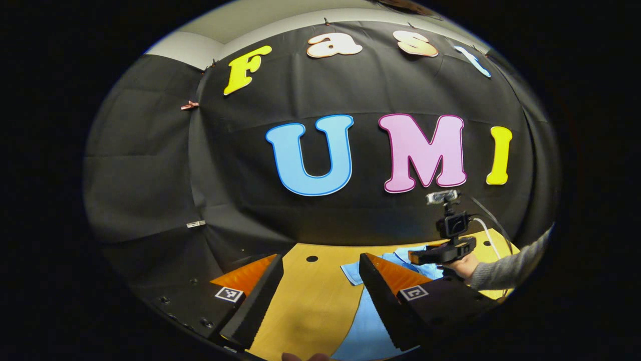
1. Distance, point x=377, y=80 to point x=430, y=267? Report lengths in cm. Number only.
79.5
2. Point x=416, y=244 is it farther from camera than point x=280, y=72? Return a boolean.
True
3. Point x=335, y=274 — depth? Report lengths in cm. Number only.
51.5
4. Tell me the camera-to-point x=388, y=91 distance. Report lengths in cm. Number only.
44.0
